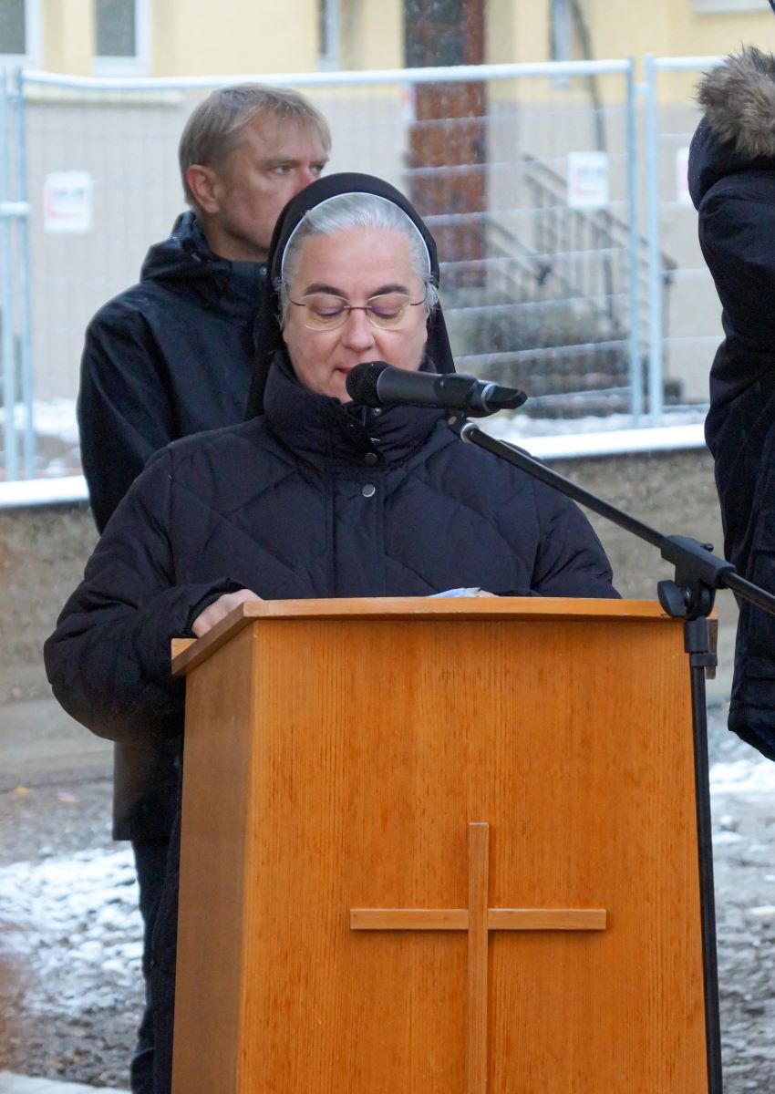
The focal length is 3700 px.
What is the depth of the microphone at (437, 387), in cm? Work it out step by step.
Opposite edges: (346, 381), (527, 399)
Actual size parallel to the image plane ≈ 20.3 cm
Size in pixels = √((527 − 346)² + (399 − 381)²) = 182 px
Distance = focal length × actual size / size in pixels = 3700 × 20.3 / 182 = 412.7 cm
